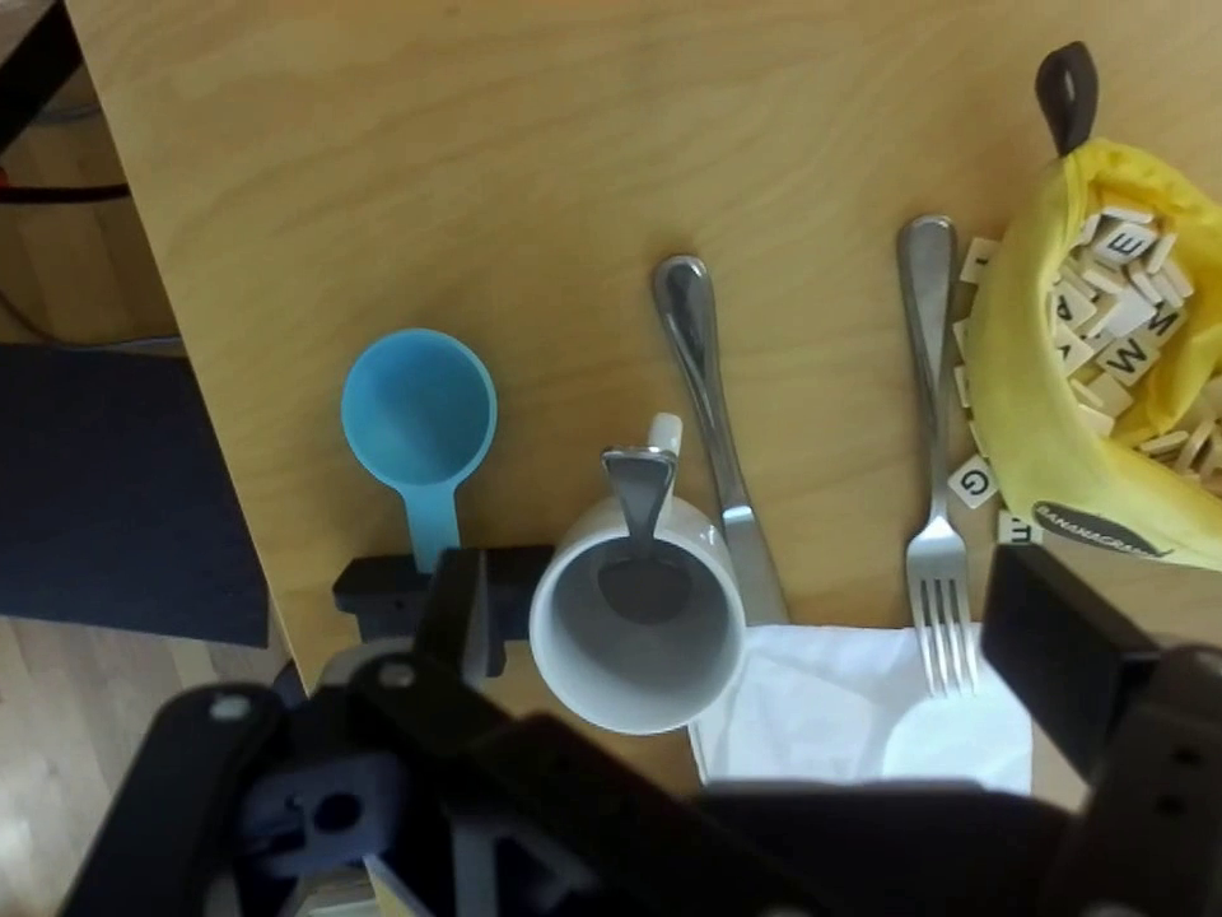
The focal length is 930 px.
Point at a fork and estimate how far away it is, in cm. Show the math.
Position in the image: (934, 558)
Edges: (920, 217), (945, 693)
Span in pixels = sqrt((945 - 920)^2 + (693 - 217)^2) = 477 px
Actual span ≈ 21.6 cm
Distance = focal length * actual span / span in pixels = 930 * 21.6 / 477 = 42.1 cm
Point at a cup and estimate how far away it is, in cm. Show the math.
Position in the image: (420, 396)
Edges: (372, 474), (496, 405)
Span in pixels = sqrt((496 - 372)^2 + (474 - 405)^2) = 142 px
Actual span ≈ 6.6 cm
Distance = focal length * actual span / span in pixels = 930 * 6.6 / 142 = 43.2 cm
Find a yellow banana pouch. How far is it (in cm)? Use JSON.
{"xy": [1082, 485], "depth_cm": 38.0}
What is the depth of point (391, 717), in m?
0.11
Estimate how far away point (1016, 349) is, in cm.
37.1
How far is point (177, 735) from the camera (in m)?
0.10
